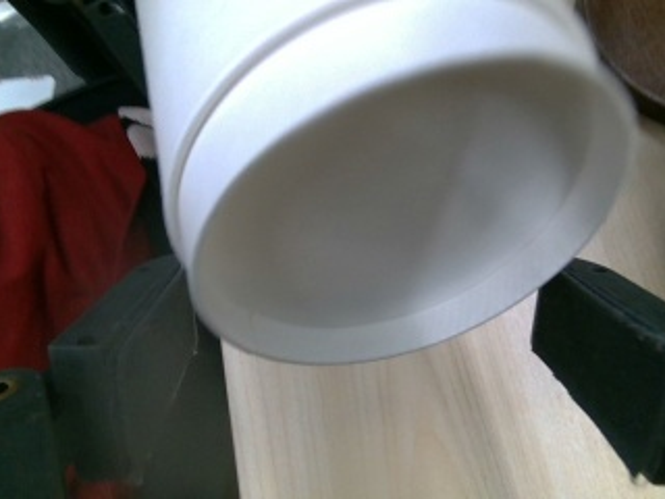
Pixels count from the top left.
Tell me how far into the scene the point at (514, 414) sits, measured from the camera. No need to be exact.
~15 cm.
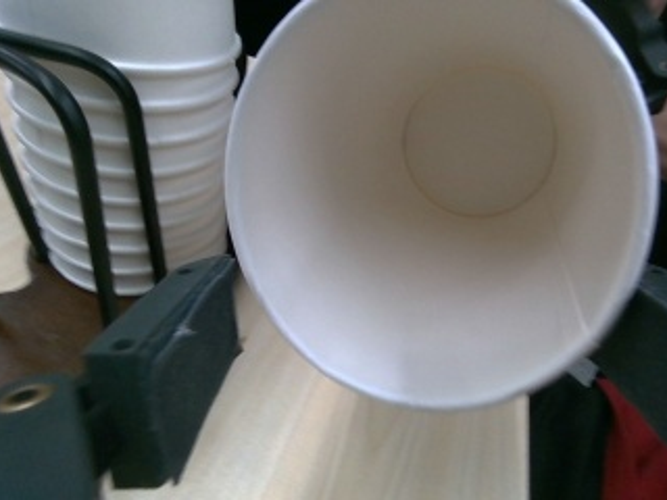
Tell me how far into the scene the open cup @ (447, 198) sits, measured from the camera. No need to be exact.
~16 cm.
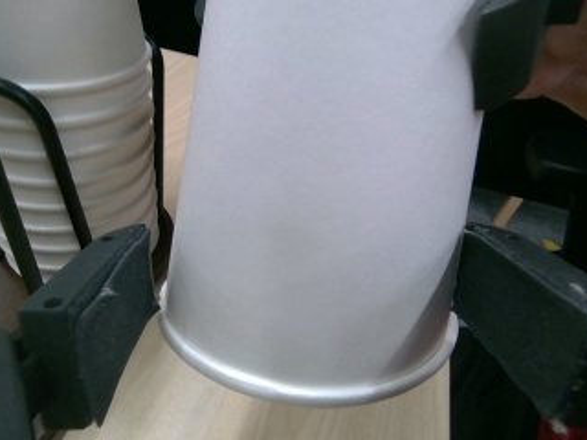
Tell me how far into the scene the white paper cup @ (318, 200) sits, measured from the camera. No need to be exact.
~7 cm.
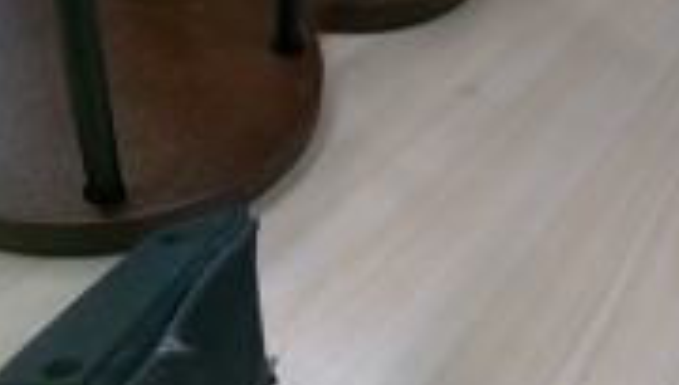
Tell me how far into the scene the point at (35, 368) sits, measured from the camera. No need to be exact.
~7 cm.
